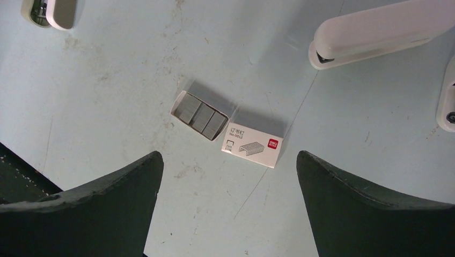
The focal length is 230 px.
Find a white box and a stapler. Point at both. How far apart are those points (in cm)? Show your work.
White box: pixel (250, 144), depth ~ 22.0 cm
Stapler: pixel (46, 13), depth ~ 25.6 cm
Difference across the image ~ 26.8 cm
Depth difference = 25.6 - 22.0 = 3.6 cm
Distance = sqrt(difference across the image**2 + depth difference**2) = sqrt(26.8**2 + 3.6**2) = 27.0 cm
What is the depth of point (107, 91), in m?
0.273
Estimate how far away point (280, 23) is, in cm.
23.2
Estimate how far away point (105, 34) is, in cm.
27.4
